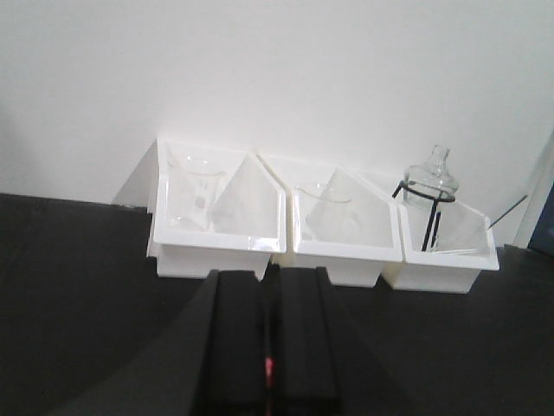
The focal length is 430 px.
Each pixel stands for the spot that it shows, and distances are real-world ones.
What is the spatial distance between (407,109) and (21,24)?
59.0cm

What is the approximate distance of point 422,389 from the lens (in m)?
0.406

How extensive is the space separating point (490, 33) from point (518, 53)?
0.247ft

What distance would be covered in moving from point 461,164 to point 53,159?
69.8 cm

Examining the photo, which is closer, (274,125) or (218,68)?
(218,68)

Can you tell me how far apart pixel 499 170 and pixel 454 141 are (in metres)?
0.131

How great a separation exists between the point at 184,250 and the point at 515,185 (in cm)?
70.6

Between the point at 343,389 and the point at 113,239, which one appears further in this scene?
the point at 113,239

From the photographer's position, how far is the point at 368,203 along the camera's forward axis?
24.01 inches

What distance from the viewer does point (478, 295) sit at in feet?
2.062

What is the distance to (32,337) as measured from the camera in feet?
1.187

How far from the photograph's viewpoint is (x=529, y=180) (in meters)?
0.866

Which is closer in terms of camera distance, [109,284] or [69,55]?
[109,284]

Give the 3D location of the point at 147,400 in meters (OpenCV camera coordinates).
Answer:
(-0.017, 0.031, 0.063)

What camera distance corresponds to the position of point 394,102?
728 millimetres

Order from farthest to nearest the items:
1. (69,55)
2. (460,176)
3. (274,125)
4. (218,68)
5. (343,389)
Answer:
(460,176) → (274,125) → (218,68) → (69,55) → (343,389)

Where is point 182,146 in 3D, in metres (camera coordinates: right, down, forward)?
(-0.128, -0.064, 0.650)

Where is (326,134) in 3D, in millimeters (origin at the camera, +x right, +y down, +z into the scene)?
(101, -91, 715)

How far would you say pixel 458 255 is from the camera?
0.583m

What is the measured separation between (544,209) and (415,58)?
1.460 ft

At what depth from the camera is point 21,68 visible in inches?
22.30

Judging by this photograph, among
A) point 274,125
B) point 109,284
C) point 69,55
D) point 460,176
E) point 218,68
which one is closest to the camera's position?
point 109,284

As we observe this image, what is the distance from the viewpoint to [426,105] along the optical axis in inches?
29.35
